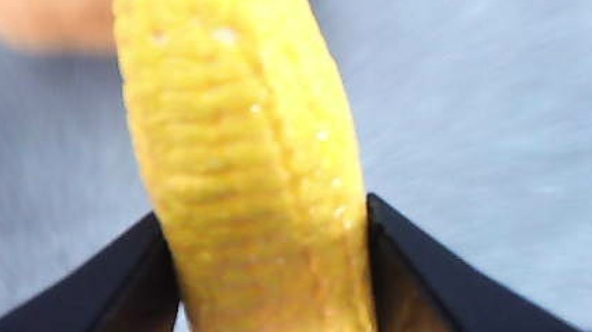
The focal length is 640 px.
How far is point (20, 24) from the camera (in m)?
0.210
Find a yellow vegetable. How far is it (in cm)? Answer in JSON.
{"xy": [243, 126], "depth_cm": 10.2}
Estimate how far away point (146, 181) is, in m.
0.112
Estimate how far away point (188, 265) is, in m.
0.112
